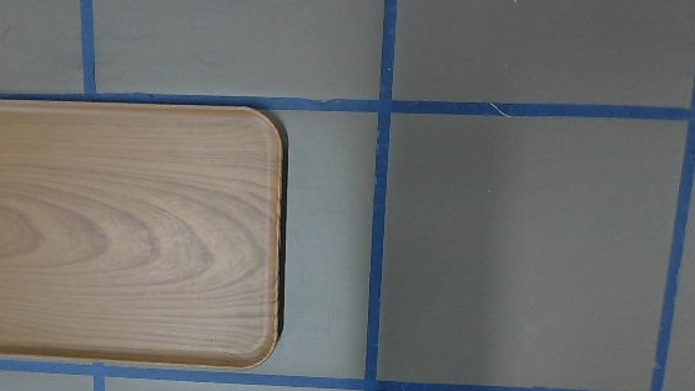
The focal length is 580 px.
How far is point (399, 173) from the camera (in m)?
0.470
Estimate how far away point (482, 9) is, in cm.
44.6
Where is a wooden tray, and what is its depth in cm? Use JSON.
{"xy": [97, 230], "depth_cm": 49.3}
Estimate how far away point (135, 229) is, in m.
0.490
